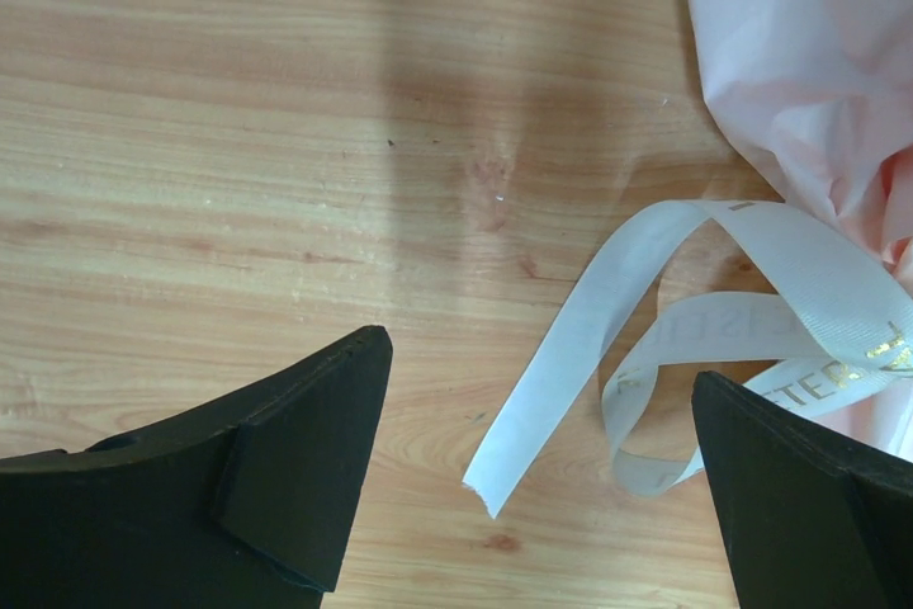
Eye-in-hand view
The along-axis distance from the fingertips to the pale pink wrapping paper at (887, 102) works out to 42 millimetres.
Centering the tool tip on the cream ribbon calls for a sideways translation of 79 millimetres right.
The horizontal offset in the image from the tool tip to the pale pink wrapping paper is 85 millimetres right.
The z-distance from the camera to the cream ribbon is 135 millimetres.
